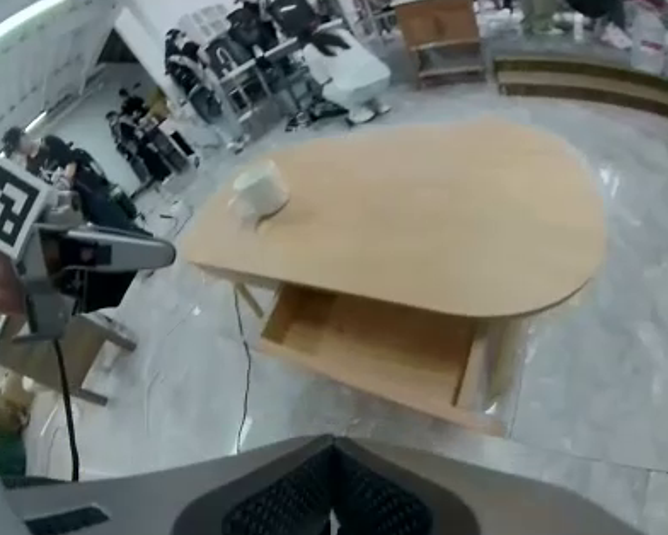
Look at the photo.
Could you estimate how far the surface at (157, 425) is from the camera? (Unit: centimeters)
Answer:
About 91.5 cm
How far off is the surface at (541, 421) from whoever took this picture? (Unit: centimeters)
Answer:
About 46.7 cm
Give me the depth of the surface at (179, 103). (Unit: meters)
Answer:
About 3.162 m
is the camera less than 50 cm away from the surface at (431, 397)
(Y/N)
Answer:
Y
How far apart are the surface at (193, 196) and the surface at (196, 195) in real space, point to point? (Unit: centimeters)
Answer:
About 7.1 cm
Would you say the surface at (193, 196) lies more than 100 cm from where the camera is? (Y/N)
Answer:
Y
